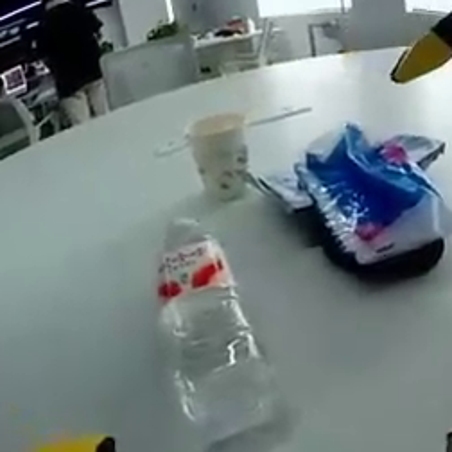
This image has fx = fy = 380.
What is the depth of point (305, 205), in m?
0.308
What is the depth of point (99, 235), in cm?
39.0
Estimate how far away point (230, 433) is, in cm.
19.4
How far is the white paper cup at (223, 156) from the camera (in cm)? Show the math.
True size: about 5.4 cm
Endpoints: (194, 158), (246, 155)
Size in the image = sqrt((246 - 194)^2 + (158 - 155)^2) = 52 px
Distance = focal length * true size / size in the image = 380 * 5.4 / 52 = 39.5 cm
